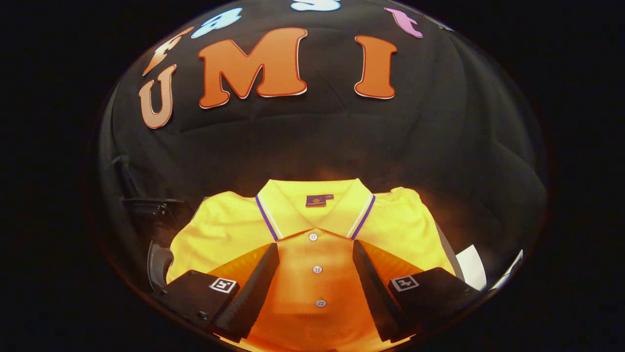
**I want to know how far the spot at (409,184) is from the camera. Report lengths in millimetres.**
758 millimetres from the camera.

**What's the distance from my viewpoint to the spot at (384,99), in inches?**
The depth is 18.3 inches.

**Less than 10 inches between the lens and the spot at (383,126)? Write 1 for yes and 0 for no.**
0

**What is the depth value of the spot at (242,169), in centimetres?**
Roughly 59.3 centimetres.

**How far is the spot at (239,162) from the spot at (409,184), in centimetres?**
Estimated: 84.7 centimetres.

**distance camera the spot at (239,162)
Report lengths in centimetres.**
Approximately 56.8 centimetres.

